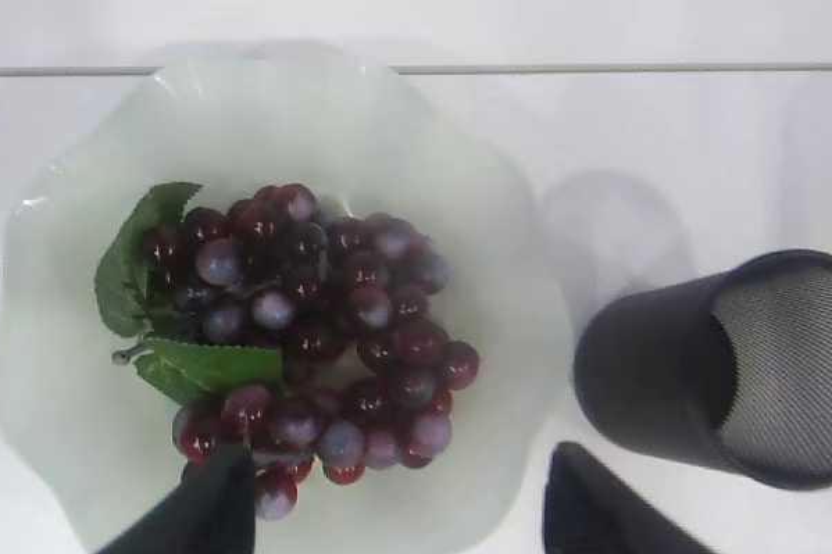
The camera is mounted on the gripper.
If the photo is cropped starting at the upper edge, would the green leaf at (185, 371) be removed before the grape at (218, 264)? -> no
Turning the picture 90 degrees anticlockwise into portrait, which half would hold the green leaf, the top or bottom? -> bottom
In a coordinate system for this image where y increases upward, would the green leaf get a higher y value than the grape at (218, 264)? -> no
